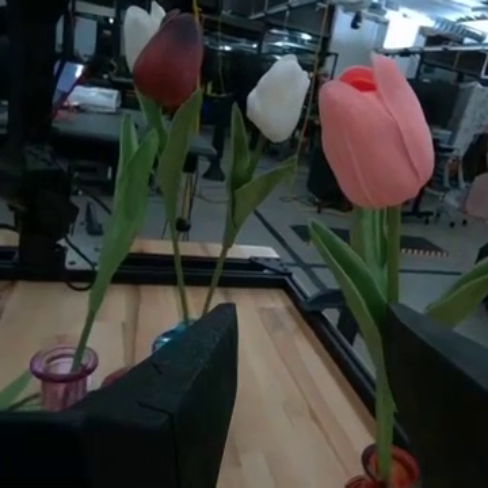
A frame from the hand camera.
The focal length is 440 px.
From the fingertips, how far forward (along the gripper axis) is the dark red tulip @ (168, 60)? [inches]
~5 in

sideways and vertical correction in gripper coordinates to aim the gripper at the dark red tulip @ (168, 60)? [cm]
left 6 cm / up 6 cm

